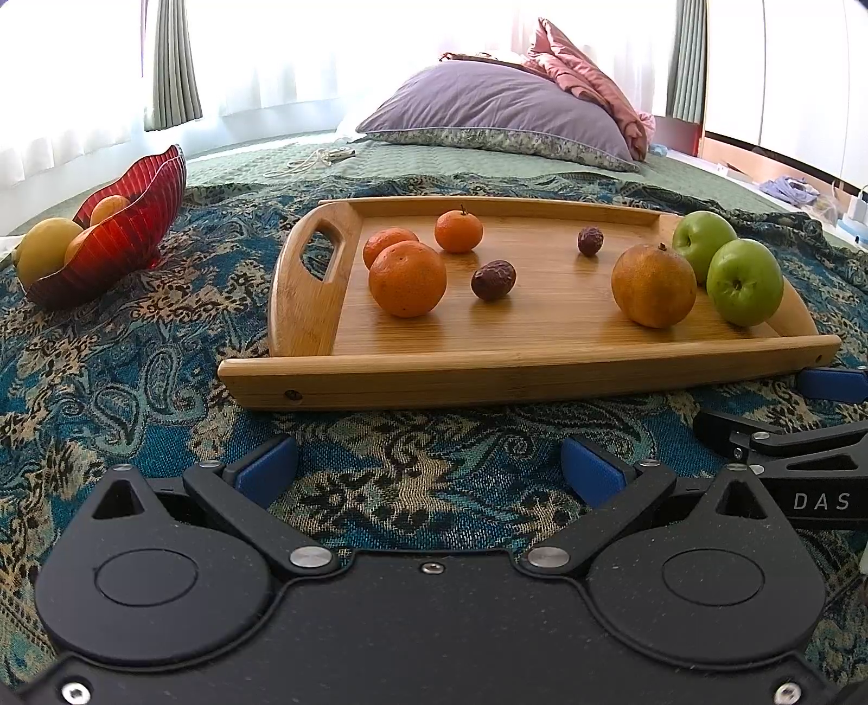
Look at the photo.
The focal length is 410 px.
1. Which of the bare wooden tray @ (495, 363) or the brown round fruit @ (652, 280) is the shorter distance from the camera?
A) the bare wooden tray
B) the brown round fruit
A
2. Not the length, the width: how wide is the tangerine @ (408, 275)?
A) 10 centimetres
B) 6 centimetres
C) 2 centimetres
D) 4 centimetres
D
